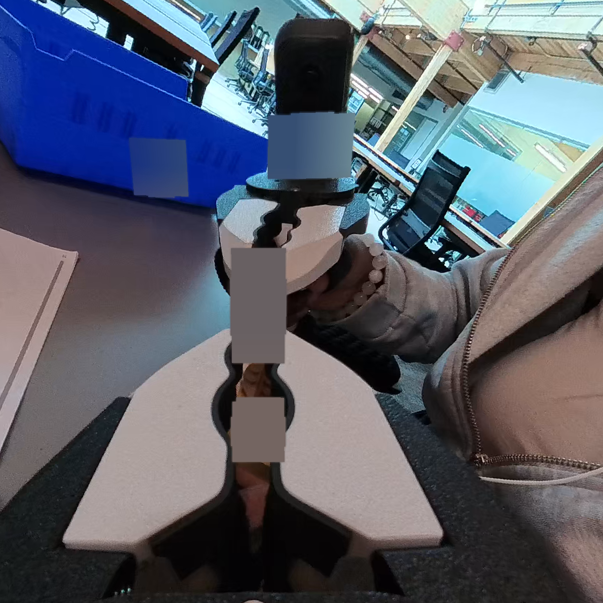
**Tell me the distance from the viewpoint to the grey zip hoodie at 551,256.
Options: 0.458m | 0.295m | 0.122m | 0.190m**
0.295m

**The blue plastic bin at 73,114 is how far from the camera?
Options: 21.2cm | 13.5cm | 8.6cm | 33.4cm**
33.4cm

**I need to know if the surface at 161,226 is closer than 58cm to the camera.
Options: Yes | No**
Yes

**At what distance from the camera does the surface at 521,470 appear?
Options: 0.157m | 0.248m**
0.248m

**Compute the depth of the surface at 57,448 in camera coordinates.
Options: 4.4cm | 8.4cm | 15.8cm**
15.8cm

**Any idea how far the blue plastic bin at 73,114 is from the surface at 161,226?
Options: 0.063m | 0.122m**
0.122m

